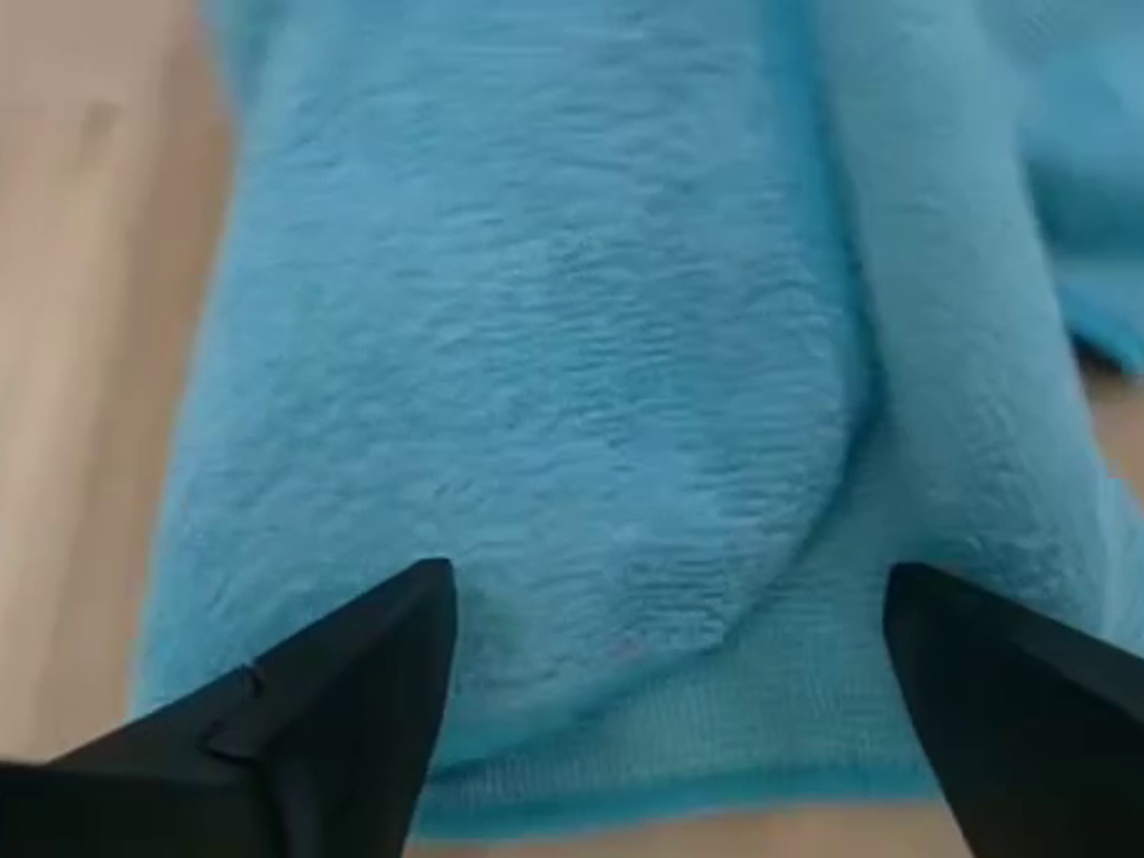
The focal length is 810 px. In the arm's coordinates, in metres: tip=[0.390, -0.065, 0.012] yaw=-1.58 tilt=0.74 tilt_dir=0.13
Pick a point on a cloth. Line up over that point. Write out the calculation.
Cloth: pixel (629, 450)
Where the gripper would land: (685, 607)
Offset right in the image ≈ -0.007 m
Offset up in the image ≈ 0.023 m
Image right, in the arm's axes = (cos(yaw), sin(yaw)) = (cos(-1.58), sin(-1.58)) = (-0.009, -1.000)
Image up, in the arm's axes = (-sin(yaw), cos(yaw)) = (1.000, -0.009)
Move = offset right · image right + offset up · image up = -0.007 · (-0.009, -1.000) + 0.023 · (1.000, -0.009) = (0.023, 0.007) m
New position = tip + move = (0.390, -0.065) + (0.023, 0.007) = (0.413, -0.058) m
Distance to move = √(0.023² + 0.007²) = 0.024 m
Lined up to begin with (within 0.02 m)? 0.024 ≥ 0.02, so no
